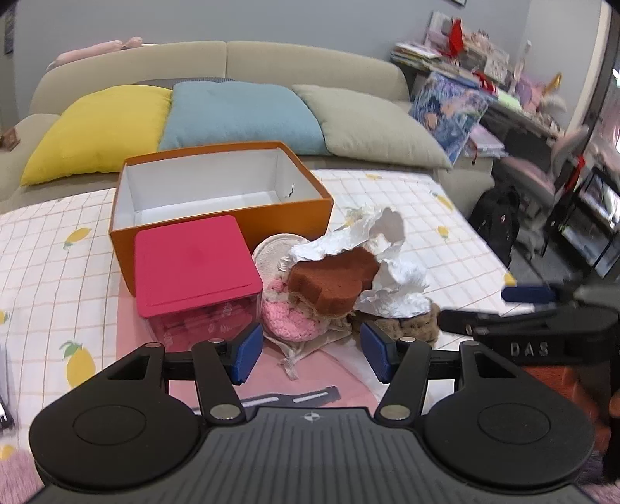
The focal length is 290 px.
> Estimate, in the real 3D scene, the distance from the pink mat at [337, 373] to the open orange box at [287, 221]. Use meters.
0.195 metres
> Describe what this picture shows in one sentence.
A black gripper points toward an open orange box with a white interior, a container with a red lid, and a pile of soft items and crumpled white material on a lemon-patterned cloth, with a beige sofa and cushions behind.
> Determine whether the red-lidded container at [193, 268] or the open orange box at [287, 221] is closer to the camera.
the red-lidded container
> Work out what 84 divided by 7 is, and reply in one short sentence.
84 divided by 7 is 12.
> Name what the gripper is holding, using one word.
Nothing
